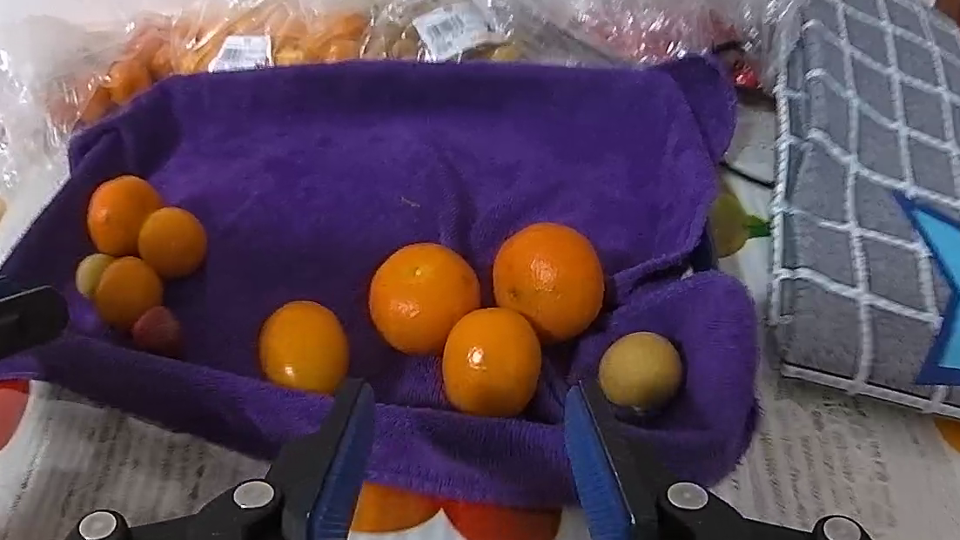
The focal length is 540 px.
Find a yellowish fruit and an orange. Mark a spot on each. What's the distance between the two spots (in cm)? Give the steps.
Yellowish fruit: pixel (641, 369), depth ≈ 16.0 cm
Orange: pixel (423, 286), depth ≈ 17.9 cm
Gap across the image ≈ 7.4 cm
Depth gap = 17.9 − 16.0 = 1.9 cm
Straight-line distance = √(gap across the image² + depth gap²) = √(7.4² + 1.9²) = 7.6 cm
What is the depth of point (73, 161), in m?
0.27
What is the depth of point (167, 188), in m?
0.28
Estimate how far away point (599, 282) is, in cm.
17.4
